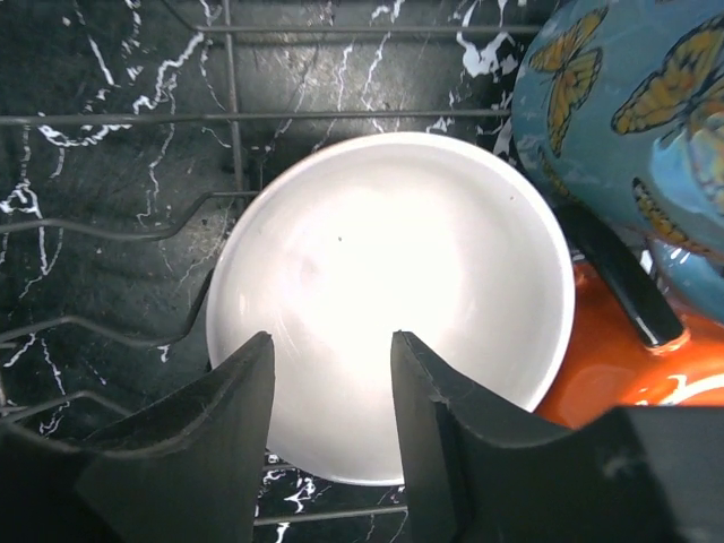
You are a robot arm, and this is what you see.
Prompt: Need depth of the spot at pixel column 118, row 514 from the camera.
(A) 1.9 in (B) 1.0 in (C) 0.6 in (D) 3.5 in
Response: A

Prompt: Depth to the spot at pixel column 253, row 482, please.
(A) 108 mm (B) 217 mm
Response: A

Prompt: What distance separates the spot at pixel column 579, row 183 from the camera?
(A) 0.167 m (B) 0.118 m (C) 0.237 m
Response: A

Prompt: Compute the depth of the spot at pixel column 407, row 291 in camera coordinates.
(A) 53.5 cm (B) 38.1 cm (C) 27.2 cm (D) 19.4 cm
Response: D

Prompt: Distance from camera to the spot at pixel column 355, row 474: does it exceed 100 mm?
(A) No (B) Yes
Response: B

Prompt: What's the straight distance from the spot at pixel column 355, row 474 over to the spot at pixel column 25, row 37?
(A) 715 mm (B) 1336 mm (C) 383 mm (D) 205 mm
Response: D

